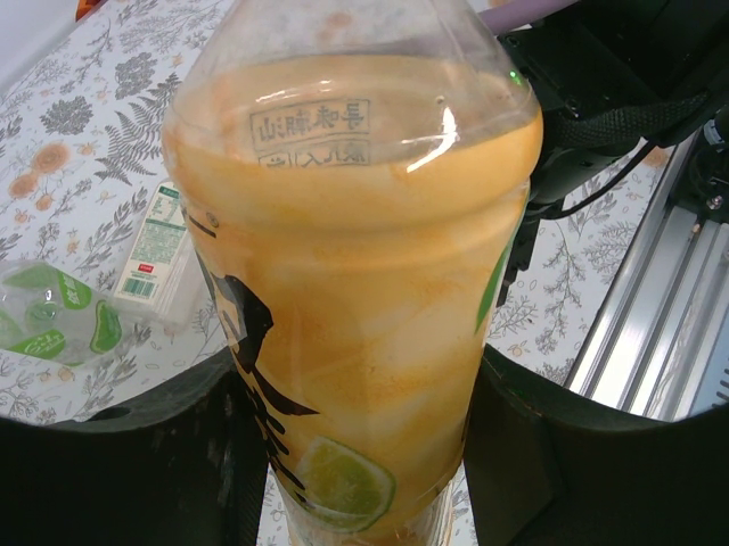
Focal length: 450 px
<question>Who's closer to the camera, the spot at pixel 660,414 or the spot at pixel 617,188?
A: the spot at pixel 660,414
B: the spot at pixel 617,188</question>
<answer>A</answer>
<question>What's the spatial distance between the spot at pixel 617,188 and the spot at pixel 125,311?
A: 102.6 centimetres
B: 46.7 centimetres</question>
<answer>B</answer>
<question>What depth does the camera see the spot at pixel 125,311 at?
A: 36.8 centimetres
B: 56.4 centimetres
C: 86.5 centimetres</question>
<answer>A</answer>
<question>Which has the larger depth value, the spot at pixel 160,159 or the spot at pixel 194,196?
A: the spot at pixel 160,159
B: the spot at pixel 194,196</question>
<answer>A</answer>
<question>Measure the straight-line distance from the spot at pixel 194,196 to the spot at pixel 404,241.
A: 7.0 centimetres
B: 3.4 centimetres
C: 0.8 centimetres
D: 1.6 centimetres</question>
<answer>B</answer>
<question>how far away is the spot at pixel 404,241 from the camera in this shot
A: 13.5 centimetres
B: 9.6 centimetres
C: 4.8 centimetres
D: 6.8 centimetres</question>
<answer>D</answer>
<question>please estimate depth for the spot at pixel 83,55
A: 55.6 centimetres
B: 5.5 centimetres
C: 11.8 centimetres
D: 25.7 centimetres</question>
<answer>A</answer>
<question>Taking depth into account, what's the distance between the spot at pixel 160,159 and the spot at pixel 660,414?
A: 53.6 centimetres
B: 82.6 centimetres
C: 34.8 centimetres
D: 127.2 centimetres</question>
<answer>A</answer>
